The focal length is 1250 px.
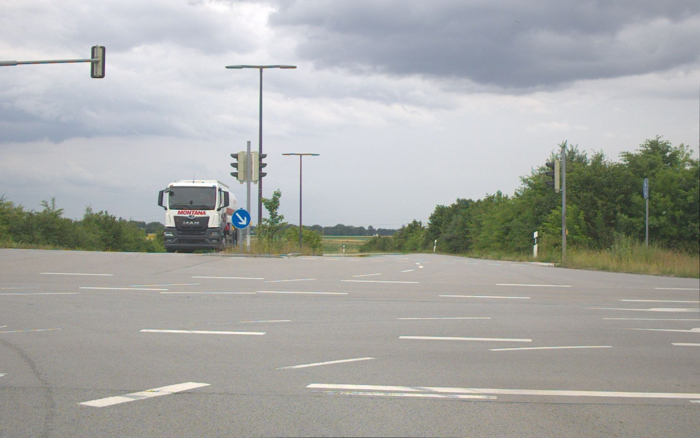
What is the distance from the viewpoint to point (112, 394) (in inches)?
382

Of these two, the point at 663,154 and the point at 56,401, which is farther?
the point at 663,154

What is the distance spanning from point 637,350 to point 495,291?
858 centimetres

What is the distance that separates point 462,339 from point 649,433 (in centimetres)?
558

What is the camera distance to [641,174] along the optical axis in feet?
146

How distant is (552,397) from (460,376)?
1298mm

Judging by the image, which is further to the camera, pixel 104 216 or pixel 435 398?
pixel 104 216

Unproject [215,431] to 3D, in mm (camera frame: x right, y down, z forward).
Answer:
(-884, 1445, 8368)

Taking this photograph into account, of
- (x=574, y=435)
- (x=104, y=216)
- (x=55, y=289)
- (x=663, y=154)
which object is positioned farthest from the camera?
(x=104, y=216)

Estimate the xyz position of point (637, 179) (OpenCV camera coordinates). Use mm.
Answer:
(10360, -1263, 44614)

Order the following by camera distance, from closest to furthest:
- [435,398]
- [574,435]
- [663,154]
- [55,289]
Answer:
[574,435]
[435,398]
[55,289]
[663,154]

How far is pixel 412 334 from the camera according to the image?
572 inches

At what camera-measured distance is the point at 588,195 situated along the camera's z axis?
46.1 metres

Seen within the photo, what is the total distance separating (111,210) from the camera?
76.2m

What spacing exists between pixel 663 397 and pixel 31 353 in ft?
19.4

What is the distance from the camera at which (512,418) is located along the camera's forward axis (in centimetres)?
899

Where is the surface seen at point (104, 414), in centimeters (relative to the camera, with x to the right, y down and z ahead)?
(-171, 139, 877)

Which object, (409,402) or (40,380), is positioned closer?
(409,402)

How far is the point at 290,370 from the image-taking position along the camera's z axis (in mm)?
11244

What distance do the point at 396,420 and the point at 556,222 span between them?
37.0m

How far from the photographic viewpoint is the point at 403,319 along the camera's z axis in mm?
16301

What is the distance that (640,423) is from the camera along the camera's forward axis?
8925 millimetres

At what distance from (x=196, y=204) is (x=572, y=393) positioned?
43017 mm
